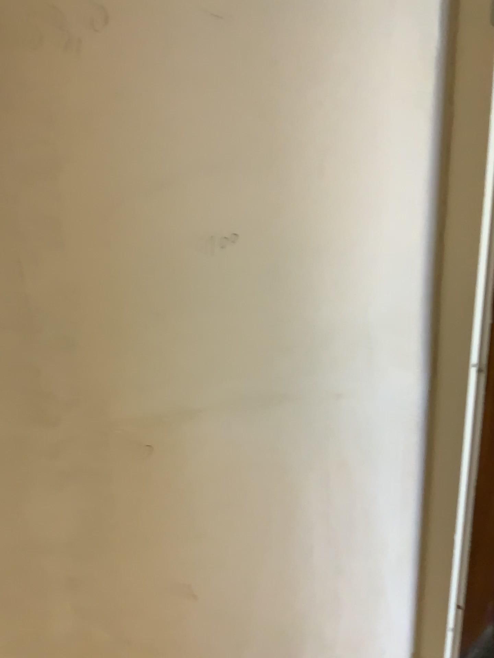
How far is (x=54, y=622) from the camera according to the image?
682 mm

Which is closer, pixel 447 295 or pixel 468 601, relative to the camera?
pixel 447 295

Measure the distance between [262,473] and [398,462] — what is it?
0.65ft

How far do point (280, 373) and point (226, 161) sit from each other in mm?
258

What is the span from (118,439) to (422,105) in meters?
0.53

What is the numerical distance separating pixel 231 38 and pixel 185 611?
2.31 feet

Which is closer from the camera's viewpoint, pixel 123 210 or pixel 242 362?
pixel 123 210

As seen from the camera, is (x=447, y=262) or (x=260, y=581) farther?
(x=260, y=581)

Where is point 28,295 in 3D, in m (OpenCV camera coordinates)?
(-0.23, -0.03, 0.57)

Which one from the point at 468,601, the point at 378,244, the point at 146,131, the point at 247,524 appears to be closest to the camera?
the point at 146,131

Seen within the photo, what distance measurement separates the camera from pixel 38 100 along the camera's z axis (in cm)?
52

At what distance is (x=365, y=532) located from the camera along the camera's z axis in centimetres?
78

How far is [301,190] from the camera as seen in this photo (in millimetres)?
621

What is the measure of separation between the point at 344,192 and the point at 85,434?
41 cm

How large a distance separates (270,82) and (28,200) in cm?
28

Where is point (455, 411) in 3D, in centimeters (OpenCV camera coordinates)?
(28, 12, 73)

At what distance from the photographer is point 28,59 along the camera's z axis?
51cm

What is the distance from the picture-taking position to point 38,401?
1.98 feet

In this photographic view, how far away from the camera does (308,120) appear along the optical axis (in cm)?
60

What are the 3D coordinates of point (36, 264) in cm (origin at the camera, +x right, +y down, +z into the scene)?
(-22, -6, 56)

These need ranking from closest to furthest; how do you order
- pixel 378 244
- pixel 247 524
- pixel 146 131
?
1. pixel 146 131
2. pixel 378 244
3. pixel 247 524

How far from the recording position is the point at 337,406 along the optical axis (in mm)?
713

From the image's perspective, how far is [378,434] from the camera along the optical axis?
0.74 meters
